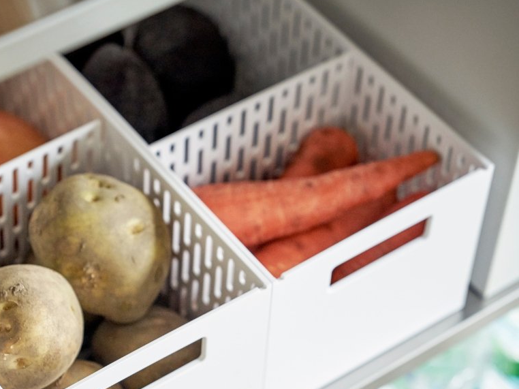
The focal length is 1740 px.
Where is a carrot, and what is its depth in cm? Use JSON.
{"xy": [305, 197], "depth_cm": 105.7}
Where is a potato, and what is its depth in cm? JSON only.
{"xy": [103, 244], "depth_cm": 98.5}
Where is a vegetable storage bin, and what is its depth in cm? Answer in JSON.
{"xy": [383, 285], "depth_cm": 103.3}
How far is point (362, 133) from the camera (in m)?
1.136
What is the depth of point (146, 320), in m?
1.020
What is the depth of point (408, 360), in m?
1.076
